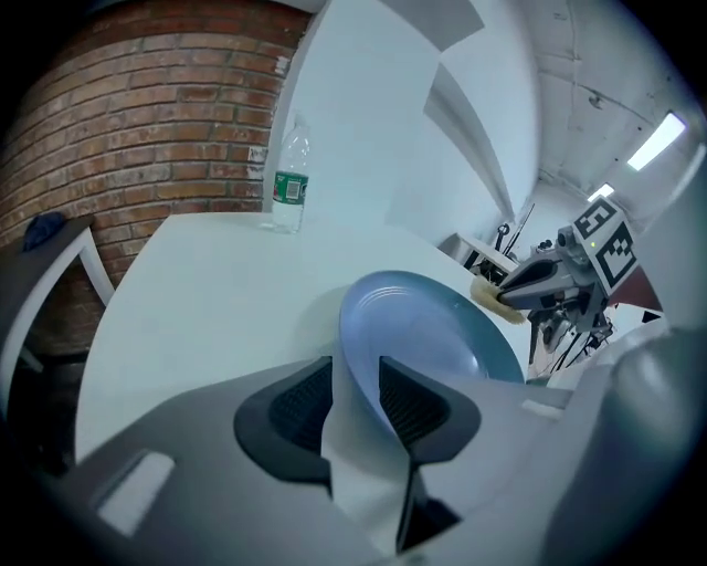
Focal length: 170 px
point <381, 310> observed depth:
8.6 inches.
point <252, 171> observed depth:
17.1 inches.
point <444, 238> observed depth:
57.4 inches.
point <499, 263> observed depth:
43.5 inches.
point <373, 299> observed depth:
8.7 inches.
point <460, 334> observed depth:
9.0 inches.
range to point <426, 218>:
43.5 inches.
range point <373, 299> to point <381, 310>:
0.7 inches.
